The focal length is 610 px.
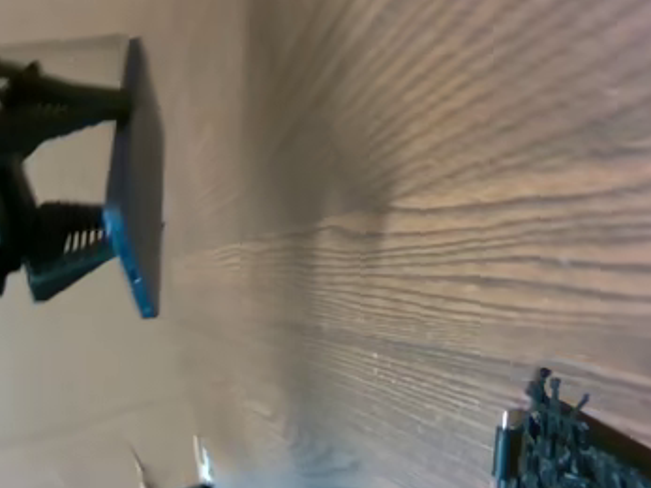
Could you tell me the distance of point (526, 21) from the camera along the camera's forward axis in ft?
0.695

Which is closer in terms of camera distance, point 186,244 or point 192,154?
point 192,154

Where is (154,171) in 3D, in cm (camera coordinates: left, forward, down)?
(9.3, 32.1, -3.9)

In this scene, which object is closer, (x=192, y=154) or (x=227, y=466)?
(x=192, y=154)

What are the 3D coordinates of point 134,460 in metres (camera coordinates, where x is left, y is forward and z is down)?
(0.329, 1.030, 0.372)

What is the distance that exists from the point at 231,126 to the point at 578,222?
1.111ft

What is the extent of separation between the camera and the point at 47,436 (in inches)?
38.15

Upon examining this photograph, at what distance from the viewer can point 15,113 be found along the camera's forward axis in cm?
25.3

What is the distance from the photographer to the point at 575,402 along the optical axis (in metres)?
0.234

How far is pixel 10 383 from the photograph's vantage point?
3.077ft

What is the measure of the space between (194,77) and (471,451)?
1.364 feet

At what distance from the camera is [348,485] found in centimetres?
43.3

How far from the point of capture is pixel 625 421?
21.6 centimetres

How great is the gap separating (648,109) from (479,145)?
0.070 meters

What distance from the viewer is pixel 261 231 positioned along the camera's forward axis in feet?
1.586

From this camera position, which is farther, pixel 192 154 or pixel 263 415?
pixel 192 154

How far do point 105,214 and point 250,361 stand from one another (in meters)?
0.361
